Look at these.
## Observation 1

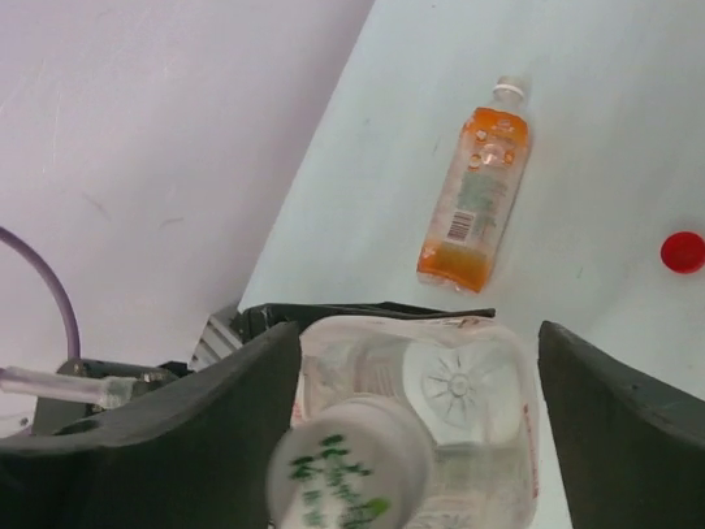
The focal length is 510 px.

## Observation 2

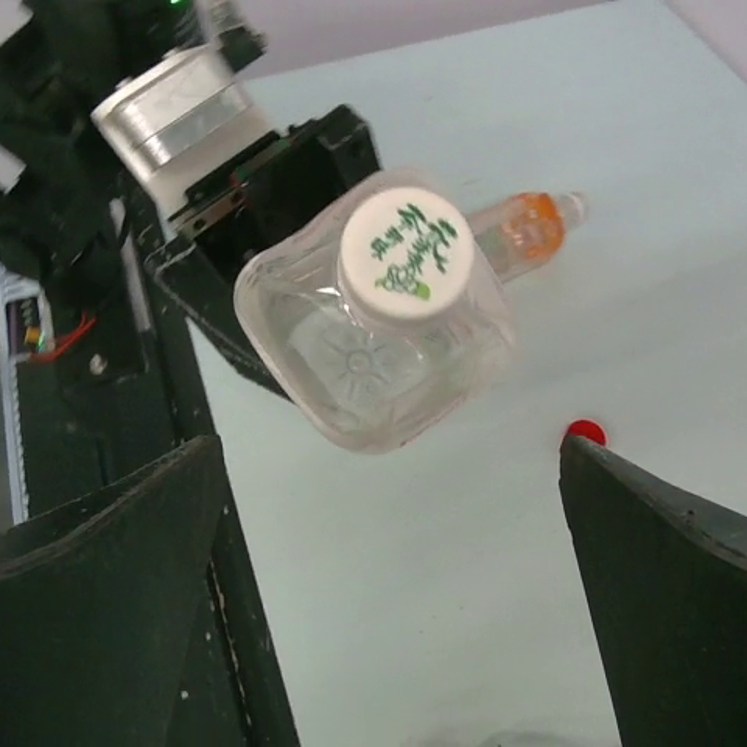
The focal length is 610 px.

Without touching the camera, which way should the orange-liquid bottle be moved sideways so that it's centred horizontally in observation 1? Left.
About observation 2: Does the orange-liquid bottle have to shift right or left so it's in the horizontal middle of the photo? Left.
